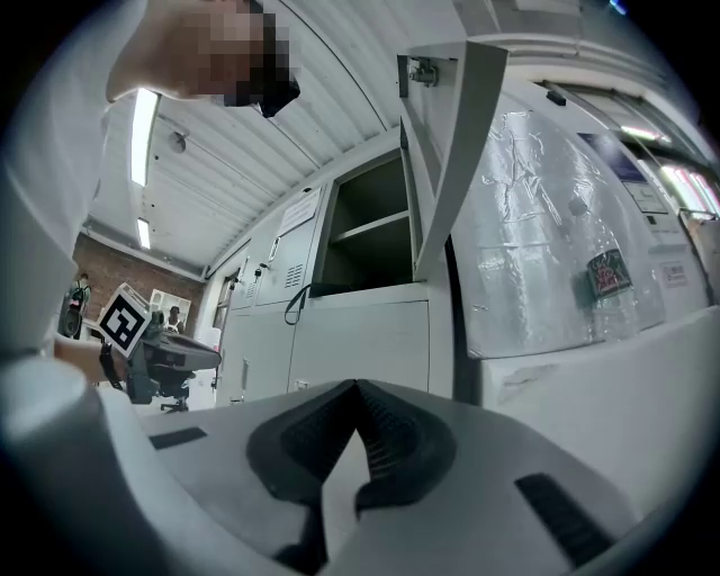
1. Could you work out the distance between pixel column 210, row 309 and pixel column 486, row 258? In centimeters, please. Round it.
448 centimeters
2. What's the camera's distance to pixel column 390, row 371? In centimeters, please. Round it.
23 centimeters
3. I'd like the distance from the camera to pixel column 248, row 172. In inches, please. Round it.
55 inches
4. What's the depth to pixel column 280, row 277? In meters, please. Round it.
0.48 meters
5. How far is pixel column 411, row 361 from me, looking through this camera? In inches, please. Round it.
8 inches
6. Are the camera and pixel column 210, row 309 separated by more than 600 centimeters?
nope
